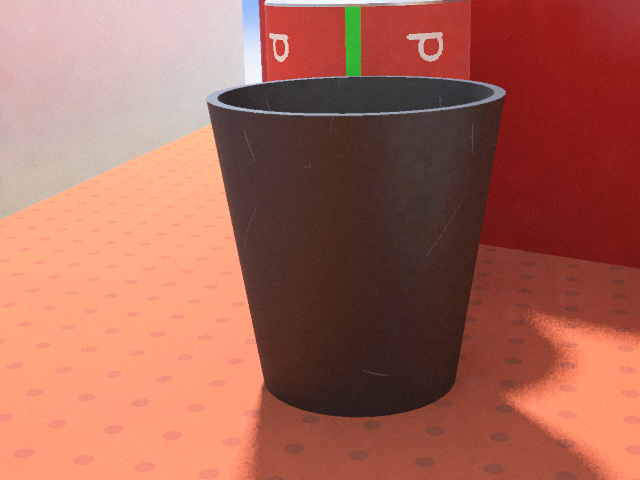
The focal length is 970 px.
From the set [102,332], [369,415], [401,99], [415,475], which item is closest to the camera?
[415,475]

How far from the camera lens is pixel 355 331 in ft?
0.828

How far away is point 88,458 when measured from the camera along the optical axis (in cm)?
24.5

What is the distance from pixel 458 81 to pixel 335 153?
7.2 centimetres

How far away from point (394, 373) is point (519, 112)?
173 mm

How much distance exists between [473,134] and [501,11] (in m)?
0.164

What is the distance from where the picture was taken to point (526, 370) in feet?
0.953

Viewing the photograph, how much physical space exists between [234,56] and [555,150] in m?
0.807

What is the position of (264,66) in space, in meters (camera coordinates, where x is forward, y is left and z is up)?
(0.465, 0.027, 0.083)

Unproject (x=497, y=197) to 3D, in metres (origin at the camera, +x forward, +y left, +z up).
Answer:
(0.410, -0.075, 0.018)

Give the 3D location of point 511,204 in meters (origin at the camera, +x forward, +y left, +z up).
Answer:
(0.407, -0.080, 0.015)

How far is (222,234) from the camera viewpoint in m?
0.446

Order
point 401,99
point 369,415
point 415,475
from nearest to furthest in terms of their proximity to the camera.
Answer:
1. point 415,475
2. point 369,415
3. point 401,99

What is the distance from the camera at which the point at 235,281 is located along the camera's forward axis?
0.379m

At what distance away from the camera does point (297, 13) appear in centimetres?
32.4

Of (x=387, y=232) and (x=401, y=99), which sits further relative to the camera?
(x=401, y=99)

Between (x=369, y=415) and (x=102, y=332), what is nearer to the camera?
(x=369, y=415)

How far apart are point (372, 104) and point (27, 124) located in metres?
0.483

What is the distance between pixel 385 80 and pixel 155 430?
0.127m

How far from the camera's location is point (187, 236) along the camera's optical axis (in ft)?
1.456

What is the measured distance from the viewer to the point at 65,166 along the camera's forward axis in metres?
0.781

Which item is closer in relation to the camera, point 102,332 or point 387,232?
point 387,232

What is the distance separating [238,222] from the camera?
10.29 inches
